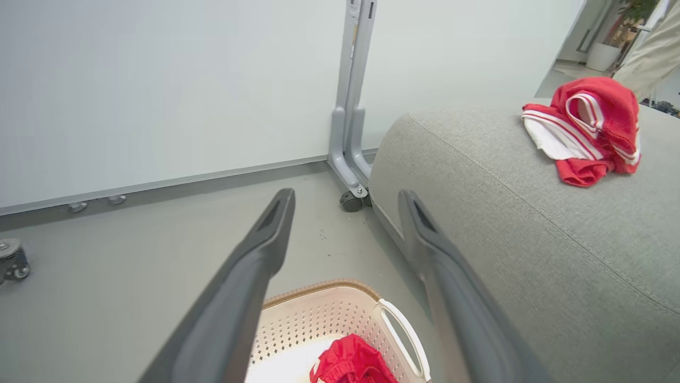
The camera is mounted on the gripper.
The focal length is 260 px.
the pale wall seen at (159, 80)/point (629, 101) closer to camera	Point (629, 101)
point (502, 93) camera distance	103.1 centimeters
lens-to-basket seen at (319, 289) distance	39.5 centimeters
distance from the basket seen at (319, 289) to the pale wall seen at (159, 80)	51.0 centimeters
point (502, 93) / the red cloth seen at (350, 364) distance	111.2 centimeters
